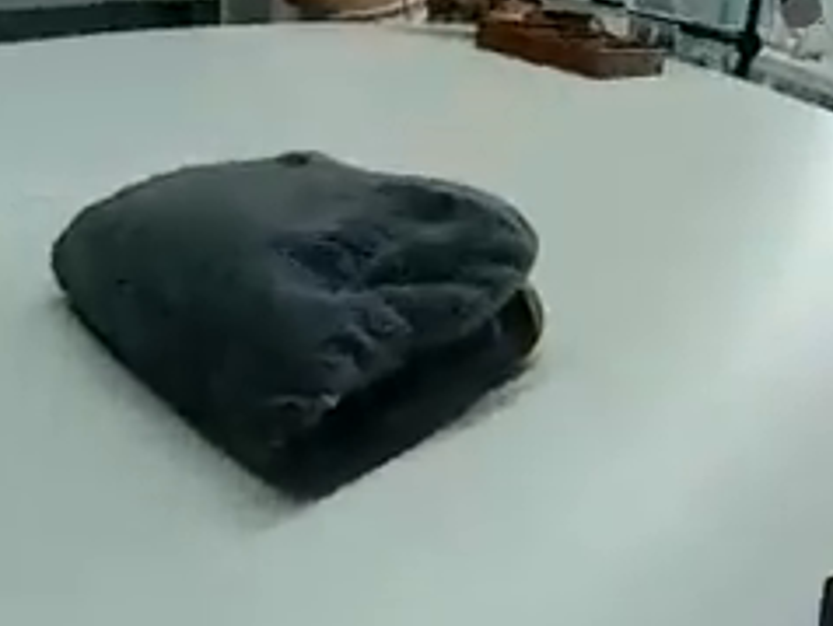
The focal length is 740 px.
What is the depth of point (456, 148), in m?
0.680
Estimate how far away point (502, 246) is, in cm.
30.6
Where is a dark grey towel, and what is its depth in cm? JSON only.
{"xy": [316, 306], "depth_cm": 27.1}
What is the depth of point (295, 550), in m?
0.232
